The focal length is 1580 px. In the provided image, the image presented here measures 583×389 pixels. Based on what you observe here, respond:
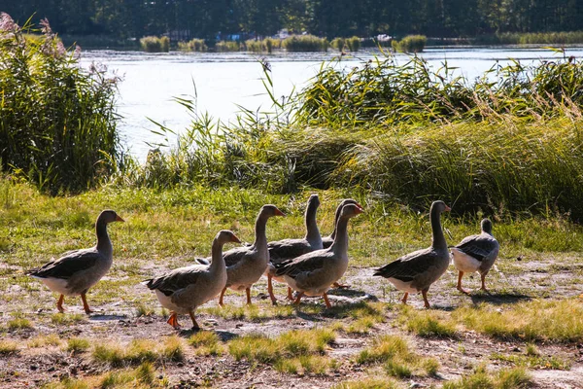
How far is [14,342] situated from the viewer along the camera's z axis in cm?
1315

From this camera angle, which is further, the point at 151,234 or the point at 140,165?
the point at 140,165

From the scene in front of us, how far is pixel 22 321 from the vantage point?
1430cm

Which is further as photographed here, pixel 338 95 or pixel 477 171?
pixel 338 95

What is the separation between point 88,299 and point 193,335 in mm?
3595

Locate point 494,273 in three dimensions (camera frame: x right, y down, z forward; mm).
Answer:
(2551, 997, 19906)

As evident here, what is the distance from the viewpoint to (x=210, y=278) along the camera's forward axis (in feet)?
47.8

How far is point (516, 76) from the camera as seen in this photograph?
3497 centimetres

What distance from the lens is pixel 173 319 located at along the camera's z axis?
47.8 feet

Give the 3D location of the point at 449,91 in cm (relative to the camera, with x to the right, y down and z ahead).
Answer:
(346, -225, 3462)

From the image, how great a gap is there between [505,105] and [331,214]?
6.16 metres

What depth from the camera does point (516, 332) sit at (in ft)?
46.1

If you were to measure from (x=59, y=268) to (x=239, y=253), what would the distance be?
194 centimetres

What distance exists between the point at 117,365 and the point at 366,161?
1622 cm

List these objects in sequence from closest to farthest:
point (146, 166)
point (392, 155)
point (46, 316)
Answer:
point (46, 316) < point (392, 155) < point (146, 166)

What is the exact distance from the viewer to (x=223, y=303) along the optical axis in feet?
55.7

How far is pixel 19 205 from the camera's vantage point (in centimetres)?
2686

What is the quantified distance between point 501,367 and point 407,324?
6.70 ft

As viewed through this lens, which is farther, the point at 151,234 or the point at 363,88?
the point at 363,88

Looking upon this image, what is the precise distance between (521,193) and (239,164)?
25.5ft

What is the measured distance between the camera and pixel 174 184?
106ft

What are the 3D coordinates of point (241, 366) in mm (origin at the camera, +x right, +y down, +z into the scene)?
(-394, 1351, 12453)

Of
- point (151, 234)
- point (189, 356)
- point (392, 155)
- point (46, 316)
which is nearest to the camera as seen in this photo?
point (189, 356)
